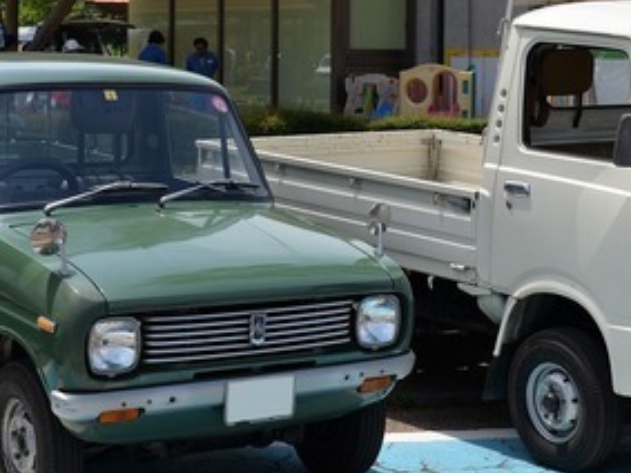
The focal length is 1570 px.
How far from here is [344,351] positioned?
632 cm

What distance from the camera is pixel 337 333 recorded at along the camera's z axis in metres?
6.30

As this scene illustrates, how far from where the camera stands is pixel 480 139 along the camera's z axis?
9.81 metres

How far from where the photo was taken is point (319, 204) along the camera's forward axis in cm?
877

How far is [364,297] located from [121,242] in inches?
39.2

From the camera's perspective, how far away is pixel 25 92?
7.00m

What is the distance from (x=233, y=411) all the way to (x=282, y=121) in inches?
487

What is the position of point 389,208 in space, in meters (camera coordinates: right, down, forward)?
(0.39, -0.15, 8.27)

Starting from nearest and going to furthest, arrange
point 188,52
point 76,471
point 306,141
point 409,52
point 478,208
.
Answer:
point 76,471 < point 478,208 < point 306,141 < point 409,52 < point 188,52

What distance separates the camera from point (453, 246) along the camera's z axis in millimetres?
7792

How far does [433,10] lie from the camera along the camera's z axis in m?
23.5

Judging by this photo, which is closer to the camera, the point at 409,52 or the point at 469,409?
the point at 469,409

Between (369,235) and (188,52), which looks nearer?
(369,235)

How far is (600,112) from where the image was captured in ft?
25.7

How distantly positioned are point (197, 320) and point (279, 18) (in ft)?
64.0

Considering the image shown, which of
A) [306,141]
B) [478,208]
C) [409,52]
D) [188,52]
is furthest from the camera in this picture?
[188,52]

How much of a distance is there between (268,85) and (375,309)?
1929 cm

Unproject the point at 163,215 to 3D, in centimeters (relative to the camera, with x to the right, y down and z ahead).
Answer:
(-64, -9, 672)

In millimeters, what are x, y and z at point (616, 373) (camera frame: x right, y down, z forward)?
(1298, 592, 6742)

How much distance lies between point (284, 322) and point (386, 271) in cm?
58

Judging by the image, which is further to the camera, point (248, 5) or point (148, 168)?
point (248, 5)

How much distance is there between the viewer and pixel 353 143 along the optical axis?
9.95m

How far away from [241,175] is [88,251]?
1345 mm
